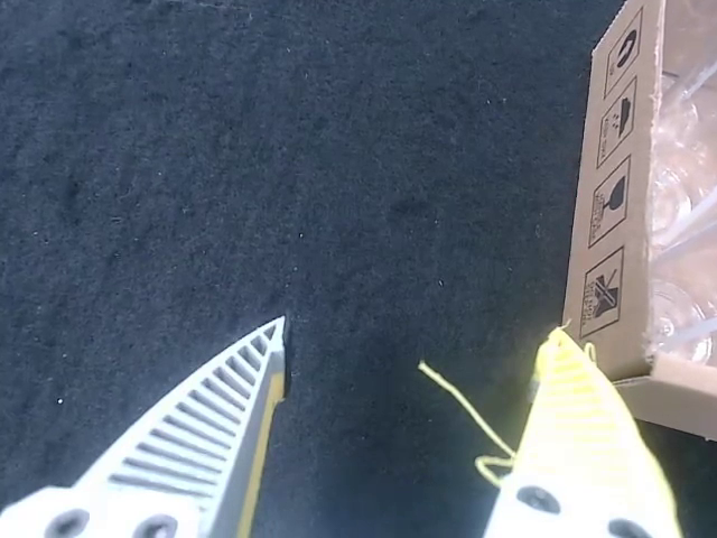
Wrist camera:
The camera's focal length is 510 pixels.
What's the camera's distance to the spot at [204, 93] in cm? Round it. -> It's about 20cm away.
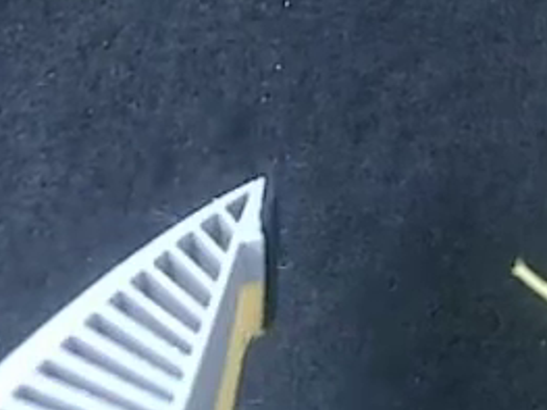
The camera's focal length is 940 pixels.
What's the camera's distance to the spot at [30, 198] in cm? Round it. -> It's about 17cm away.
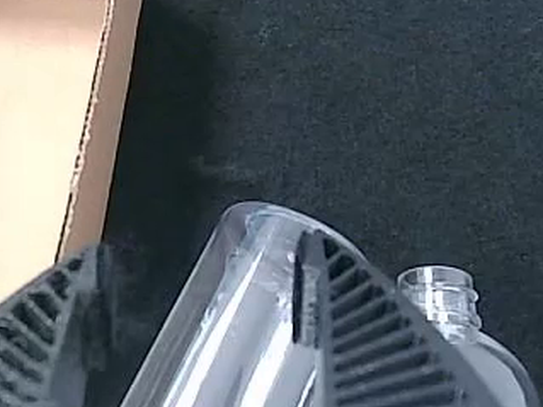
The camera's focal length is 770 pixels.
What's the camera's distance to the spot at [251, 312] in cm? Round it. -> It's about 20cm away.
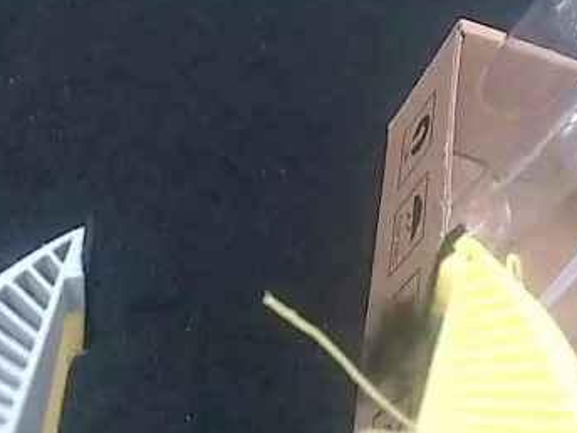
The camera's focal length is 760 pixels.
What's the camera's distance to the spot at [37, 329] in cm? Round it. -> It's about 10cm away.
